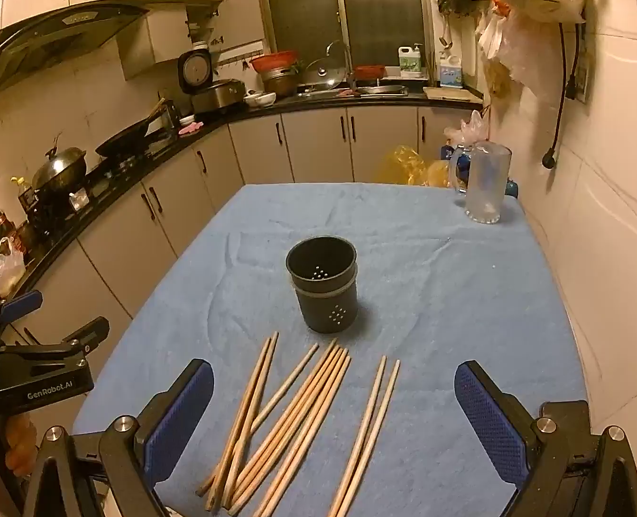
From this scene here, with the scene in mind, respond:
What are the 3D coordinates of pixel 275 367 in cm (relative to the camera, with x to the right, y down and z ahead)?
(-5.4, 13.3, 34.0)

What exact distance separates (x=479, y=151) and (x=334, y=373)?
1.463 ft

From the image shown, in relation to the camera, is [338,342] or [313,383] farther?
[338,342]

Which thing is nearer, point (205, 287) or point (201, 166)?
point (205, 287)

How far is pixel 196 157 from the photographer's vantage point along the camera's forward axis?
1.353 metres

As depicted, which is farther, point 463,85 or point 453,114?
point 463,85

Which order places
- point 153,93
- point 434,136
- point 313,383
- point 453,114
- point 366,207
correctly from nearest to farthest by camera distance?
point 313,383, point 366,207, point 453,114, point 434,136, point 153,93

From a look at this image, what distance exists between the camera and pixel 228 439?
25.8cm

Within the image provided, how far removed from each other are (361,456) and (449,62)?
1.923 meters

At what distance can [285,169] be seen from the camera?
5.582ft

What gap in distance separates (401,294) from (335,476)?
26.0cm

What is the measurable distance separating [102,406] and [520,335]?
0.606 meters

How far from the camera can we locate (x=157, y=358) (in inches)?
14.33

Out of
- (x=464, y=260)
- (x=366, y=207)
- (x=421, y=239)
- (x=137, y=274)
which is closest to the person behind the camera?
(x=464, y=260)

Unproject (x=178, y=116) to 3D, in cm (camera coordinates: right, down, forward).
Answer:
(-92.2, -93.8, 158.9)

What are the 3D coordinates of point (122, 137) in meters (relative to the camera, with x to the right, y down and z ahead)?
(-0.930, -0.587, 1.061)

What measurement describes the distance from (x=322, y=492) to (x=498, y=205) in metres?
0.557

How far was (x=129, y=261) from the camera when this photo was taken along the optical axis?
1002 mm

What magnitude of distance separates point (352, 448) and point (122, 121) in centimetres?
189.7

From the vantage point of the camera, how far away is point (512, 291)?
36.9 cm

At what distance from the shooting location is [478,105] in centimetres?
113.5

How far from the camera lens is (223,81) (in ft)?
5.086

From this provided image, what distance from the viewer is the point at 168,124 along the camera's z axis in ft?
5.253
